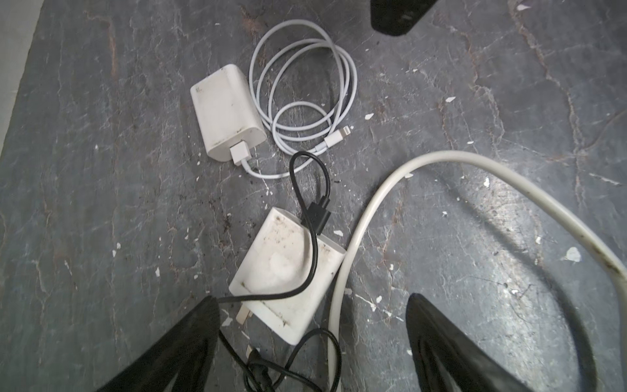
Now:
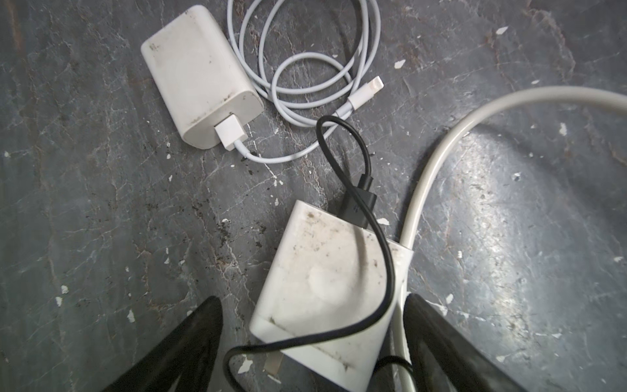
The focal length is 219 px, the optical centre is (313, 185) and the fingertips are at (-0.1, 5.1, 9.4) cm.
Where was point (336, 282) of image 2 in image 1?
[287, 266]
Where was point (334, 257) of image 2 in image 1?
[288, 249]
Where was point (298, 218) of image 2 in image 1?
[270, 219]
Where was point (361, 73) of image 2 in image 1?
[336, 121]
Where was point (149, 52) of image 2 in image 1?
[195, 93]
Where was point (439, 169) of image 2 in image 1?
[382, 199]
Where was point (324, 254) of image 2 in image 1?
[282, 246]
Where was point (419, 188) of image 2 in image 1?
[366, 212]
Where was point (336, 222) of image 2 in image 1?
[293, 225]
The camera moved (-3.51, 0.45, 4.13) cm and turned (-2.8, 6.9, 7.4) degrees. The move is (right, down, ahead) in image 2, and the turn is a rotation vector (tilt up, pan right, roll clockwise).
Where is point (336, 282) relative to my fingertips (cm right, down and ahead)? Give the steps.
In image 1: (287, 266)
Lens distortion: small
Corrected for the turn = (287, 266) rotated by (2.8, -6.9, -7.4) degrees = (271, 260)
Parallax in x = 271 - 336 = -65 px
Pixels from centre = 271 - 313 = -42 px
Depth = (focal length × move right - pixels from centre × move ahead) / parallax = (219 × (-3.51) - (-42) × 4.13) / (-65) = (-768.69 - (-173.46)) / (-65) = -595.23 / (-65) = 9.2 cm
Right of the camera ≈ 1.0 cm
Down from the camera ≈ 3.8 cm
From the fingertips = (right, down, depth) - fingertips = (1.0, 3.8, 9.2) - (-0.1, 5.1, 9.4) = (1.1, -1.3, -0.2) cm
Between the fingers? maybe
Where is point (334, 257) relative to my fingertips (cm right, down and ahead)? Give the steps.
In image 1: (288, 249)
Lens distortion: small
Corrected for the turn = (288, 249) rotated by (2.8, -6.9, -7.4) degrees = (269, 243)
Parallax in x = 269 - 334 = -65 px
Pixels from centre = 269 - 313 = -44 px
Depth = (focal length × move right - pixels from centre × move ahead) / parallax = (219 × (-3.51) - (-44) × 4.13) / (-65) = (-768.69 - (-181.72)) / (-65) = -586.97 / (-65) = 9.0 cm
Right of the camera ≈ 0.9 cm
Down from the camera ≈ 2.7 cm
From the fingertips = (right, down, depth) - fingertips = (0.9, 2.7, 9.0) - (-0.1, 5.1, 9.4) = (1.0, -2.4, -0.4) cm
Between the fingers? no
